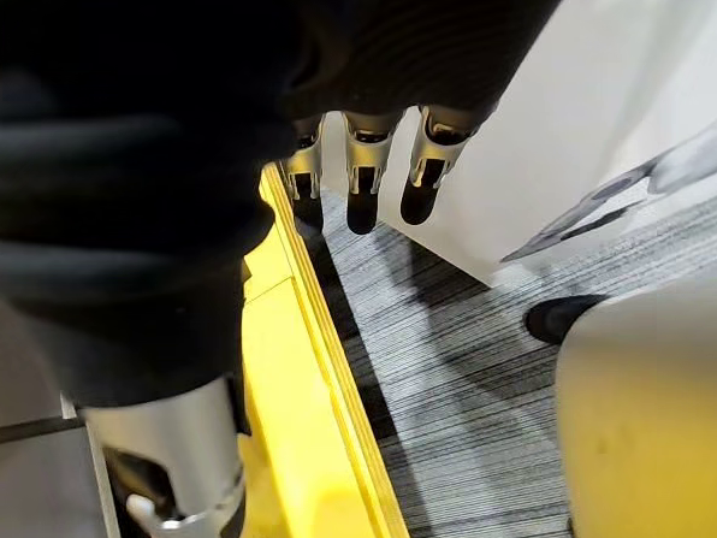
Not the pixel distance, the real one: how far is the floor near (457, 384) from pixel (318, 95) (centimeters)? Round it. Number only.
58
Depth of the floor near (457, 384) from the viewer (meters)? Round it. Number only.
0.58
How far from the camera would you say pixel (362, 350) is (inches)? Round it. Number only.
26
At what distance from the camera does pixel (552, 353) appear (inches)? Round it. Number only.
21
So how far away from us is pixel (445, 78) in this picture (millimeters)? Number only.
68
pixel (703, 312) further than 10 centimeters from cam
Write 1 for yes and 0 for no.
1
